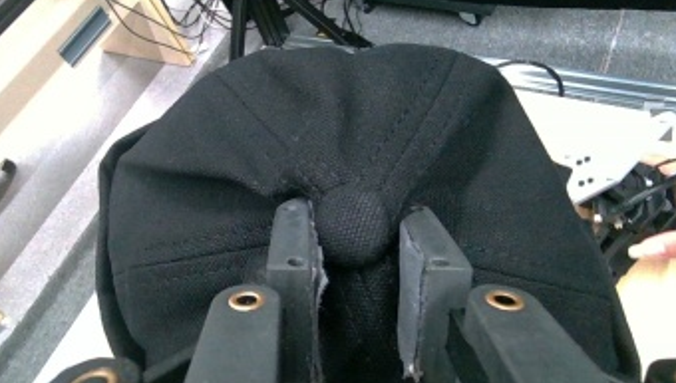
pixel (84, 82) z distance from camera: 72.9 inches
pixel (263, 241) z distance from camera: 4.4 inches
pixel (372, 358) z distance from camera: 3.9 inches
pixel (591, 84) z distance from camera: 50.8 inches
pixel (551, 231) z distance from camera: 4.7 inches
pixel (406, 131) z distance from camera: 4.6 inches
